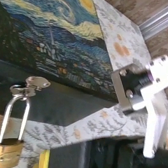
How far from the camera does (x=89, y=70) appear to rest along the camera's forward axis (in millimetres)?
267

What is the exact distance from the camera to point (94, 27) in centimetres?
32.7

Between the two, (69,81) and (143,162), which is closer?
(143,162)

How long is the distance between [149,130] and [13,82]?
116 mm

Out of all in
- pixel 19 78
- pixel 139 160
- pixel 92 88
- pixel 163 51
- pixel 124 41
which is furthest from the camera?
pixel 163 51

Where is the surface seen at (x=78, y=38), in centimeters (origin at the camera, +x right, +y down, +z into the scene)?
(-0.7, -5.1, 27.9)

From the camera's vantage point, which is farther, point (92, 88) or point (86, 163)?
point (92, 88)

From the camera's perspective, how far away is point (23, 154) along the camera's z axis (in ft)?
0.846

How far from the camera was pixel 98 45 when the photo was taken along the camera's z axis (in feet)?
1.026

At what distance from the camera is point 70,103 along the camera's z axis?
0.265 m

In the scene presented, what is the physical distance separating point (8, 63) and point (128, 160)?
110 mm

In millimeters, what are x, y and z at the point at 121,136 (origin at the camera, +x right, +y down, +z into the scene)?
(31, 44, 206)

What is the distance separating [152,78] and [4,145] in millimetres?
138

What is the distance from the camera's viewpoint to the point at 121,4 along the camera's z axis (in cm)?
74.8

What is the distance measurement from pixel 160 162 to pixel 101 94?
10.4 centimetres

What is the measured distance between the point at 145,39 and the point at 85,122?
58.6 cm

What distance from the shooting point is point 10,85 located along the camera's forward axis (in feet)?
0.687

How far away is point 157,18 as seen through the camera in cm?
83.0

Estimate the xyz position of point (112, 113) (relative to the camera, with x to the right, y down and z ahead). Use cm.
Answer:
(5.1, 5.3, 44.1)

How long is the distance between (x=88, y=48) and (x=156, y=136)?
13.9 cm

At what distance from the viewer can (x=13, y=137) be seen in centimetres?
25.8

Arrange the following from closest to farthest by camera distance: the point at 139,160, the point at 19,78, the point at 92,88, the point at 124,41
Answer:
the point at 139,160 < the point at 19,78 < the point at 92,88 < the point at 124,41
